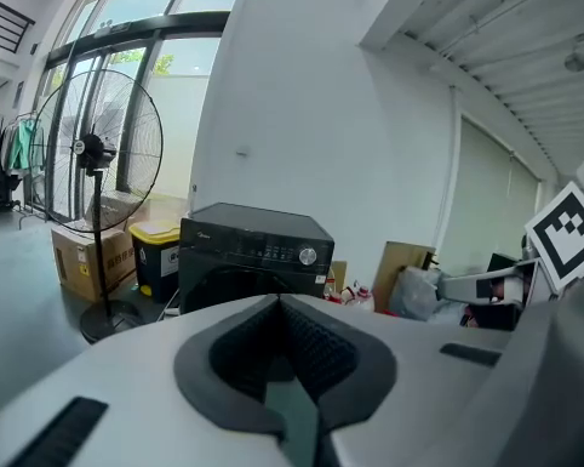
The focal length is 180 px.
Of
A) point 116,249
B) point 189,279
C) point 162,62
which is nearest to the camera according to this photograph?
point 189,279

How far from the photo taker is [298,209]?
4.546 feet

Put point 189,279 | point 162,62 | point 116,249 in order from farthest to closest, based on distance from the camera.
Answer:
point 162,62 > point 116,249 > point 189,279

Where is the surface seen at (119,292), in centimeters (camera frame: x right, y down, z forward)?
(-130.2, 50.5, 105.6)

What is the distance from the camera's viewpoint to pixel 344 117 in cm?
123.0

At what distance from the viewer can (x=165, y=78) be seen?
3.998 feet

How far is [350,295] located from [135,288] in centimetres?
158.4

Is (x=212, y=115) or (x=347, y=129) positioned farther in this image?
(x=347, y=129)

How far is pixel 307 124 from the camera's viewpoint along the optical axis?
1.22 meters

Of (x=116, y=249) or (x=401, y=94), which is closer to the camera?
(x=116, y=249)

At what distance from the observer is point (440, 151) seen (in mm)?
1400

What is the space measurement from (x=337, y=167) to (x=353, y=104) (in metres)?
0.54

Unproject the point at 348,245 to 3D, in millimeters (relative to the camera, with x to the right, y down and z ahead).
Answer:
(468, 105, 1515)

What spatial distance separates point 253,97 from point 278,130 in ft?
1.06

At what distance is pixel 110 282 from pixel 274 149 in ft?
5.21

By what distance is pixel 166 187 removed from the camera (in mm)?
1506

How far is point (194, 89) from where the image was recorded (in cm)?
129.2

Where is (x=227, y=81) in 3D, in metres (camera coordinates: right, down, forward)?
(-0.483, -1.150, 1.063)

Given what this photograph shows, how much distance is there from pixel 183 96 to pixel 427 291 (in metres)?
2.73

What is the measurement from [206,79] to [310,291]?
199.5cm

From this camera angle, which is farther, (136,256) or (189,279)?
(136,256)

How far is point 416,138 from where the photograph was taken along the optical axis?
1338mm

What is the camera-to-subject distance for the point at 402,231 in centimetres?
154.8
